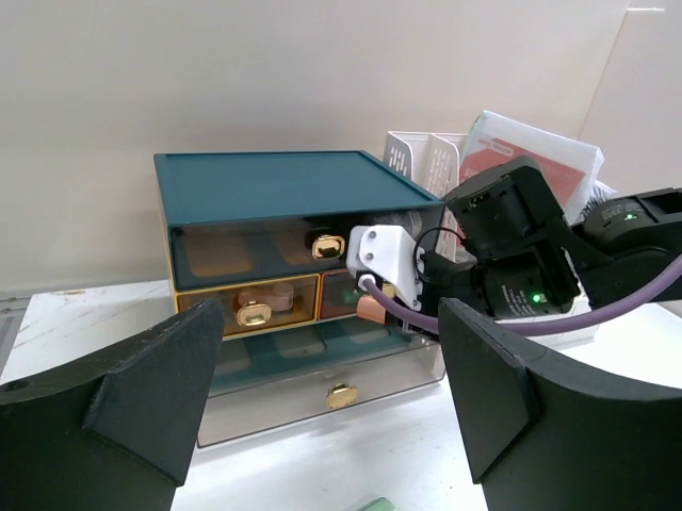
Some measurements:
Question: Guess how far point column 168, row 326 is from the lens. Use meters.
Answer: 0.114 meters.

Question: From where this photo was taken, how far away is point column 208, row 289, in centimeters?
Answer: 43.2 centimeters.

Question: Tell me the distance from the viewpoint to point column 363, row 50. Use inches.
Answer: 26.5 inches.

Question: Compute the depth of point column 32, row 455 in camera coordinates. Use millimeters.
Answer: 60 millimeters.

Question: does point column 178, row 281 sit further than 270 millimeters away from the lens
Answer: Yes.

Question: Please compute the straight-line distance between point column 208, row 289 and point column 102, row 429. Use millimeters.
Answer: 368 millimeters.

